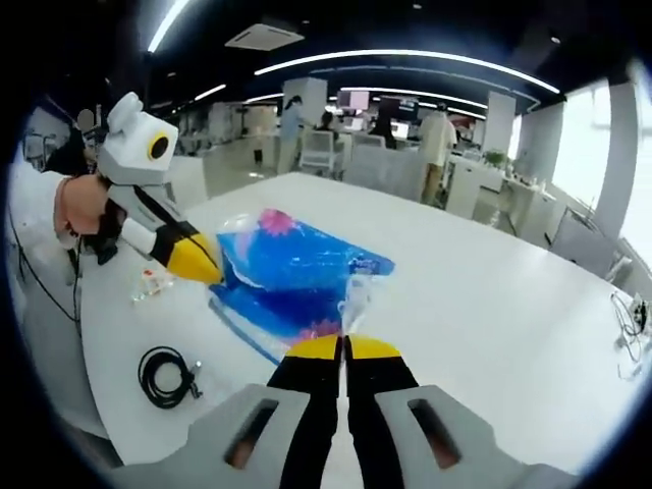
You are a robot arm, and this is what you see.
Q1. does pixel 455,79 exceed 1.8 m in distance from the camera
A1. Yes.

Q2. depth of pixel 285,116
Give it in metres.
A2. About 3.27 m.

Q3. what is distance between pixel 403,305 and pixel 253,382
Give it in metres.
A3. About 0.30 m.

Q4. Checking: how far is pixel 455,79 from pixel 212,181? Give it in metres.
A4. About 5.80 m.

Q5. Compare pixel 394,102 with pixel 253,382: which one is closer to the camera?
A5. Pixel 253,382.

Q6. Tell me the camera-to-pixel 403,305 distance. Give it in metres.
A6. About 0.39 m.

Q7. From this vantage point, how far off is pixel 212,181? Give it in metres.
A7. About 3.57 m.

